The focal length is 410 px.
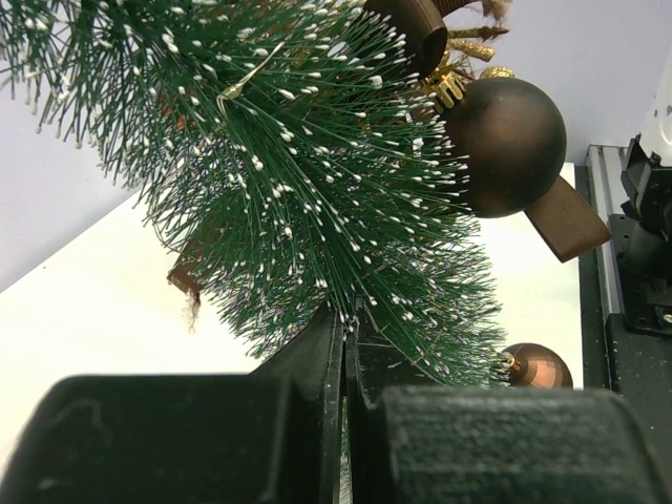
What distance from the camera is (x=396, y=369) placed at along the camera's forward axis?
8.1cm

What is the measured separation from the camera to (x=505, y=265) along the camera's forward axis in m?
0.495

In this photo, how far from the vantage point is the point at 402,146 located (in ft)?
0.386

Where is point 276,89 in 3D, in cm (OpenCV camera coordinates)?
(-1.5, -3.8, 9.7)

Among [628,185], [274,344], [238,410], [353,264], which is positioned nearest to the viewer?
[238,410]

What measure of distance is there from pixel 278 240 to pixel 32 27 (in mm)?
70

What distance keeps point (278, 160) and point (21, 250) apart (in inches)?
25.13

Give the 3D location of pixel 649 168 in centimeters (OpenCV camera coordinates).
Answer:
(27.9, -7.6, 36.7)

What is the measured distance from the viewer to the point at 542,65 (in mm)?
643

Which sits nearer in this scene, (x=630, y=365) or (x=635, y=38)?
(x=630, y=365)

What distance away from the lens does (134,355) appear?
44.2 cm

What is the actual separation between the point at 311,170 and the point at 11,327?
563mm

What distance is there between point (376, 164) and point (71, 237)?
67.7 cm

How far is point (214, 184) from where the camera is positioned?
11.2 centimetres

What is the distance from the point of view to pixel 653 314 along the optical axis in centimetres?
40.6

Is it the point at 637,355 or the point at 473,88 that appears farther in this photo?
the point at 637,355

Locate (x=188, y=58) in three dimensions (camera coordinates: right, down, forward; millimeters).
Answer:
(-34, -44, 92)

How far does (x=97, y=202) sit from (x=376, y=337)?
70.7 centimetres

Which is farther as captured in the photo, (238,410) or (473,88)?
(473,88)

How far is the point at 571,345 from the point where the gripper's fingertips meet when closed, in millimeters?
346

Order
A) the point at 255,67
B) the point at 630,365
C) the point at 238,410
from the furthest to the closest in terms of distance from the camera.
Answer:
the point at 630,365
the point at 255,67
the point at 238,410

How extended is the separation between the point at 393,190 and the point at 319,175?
0.078 ft

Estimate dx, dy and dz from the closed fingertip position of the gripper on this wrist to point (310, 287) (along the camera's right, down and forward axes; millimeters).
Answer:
(-10, -9, -25)

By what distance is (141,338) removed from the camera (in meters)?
0.460

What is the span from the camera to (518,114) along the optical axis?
130mm

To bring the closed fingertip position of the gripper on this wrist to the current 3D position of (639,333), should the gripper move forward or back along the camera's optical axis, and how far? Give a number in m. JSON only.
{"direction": "forward", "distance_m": 0.250}

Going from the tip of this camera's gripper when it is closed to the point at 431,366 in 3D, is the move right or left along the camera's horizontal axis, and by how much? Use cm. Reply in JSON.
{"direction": "right", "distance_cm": 3.0}
